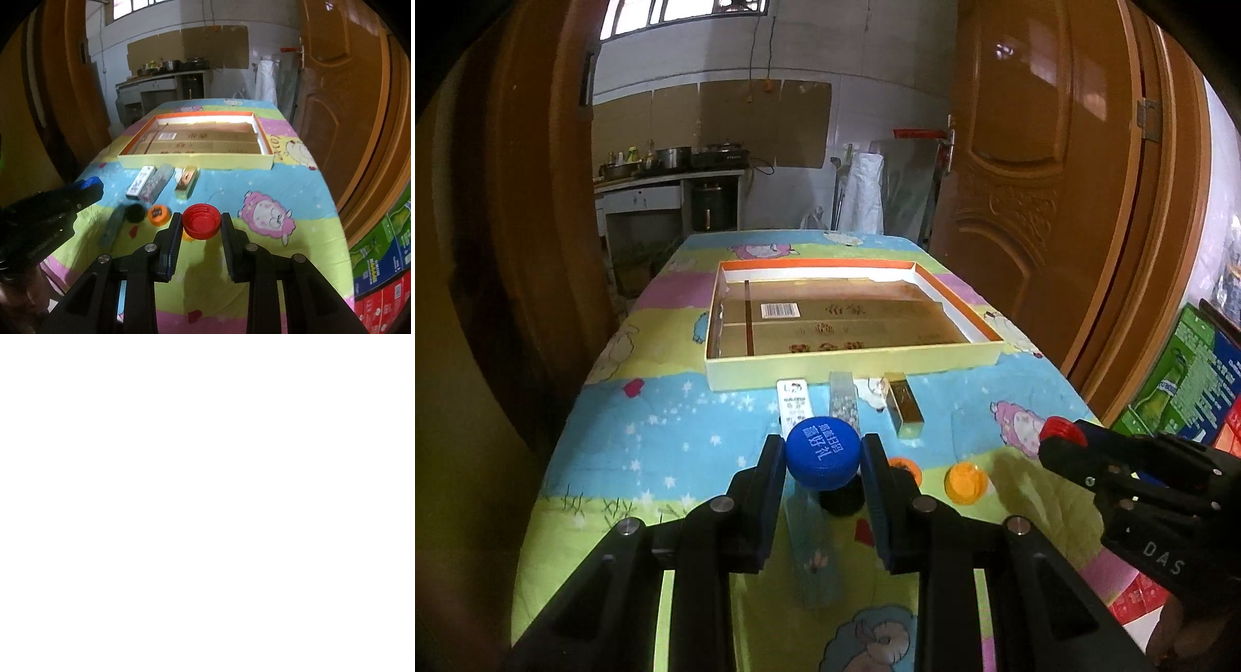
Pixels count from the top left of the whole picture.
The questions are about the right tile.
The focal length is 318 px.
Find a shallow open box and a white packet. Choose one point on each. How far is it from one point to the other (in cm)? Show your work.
Shallow open box: pixel (854, 367), depth ≈ 27.0 cm
White packet: pixel (795, 403), depth ≈ 24.1 cm
Gap across the image ≈ 5.5 cm
Depth gap = 27.0 - 24.1 = 2.9 cm
Distance = √(gap across the image² + depth gap²) = √(5.5² + 2.9²) = 6.2 cm
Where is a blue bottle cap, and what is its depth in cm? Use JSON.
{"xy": [823, 452], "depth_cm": 11.2}
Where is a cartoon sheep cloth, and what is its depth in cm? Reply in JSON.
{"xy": [663, 465], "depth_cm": 18.9}
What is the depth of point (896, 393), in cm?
24.9
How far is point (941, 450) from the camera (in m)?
0.223
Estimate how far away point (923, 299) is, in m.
0.420
